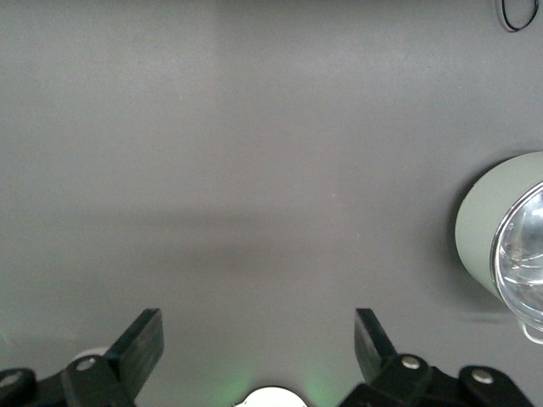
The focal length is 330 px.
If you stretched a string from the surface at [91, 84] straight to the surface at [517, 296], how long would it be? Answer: approx. 75.3 cm
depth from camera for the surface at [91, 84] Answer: approx. 56.2 cm
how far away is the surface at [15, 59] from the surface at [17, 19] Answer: approx. 6.5 cm
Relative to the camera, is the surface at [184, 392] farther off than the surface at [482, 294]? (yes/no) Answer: yes
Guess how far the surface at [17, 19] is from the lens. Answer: approx. 54.6 cm
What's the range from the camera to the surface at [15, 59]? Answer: approx. 56.3 cm
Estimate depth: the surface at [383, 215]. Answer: approx. 57.4 cm
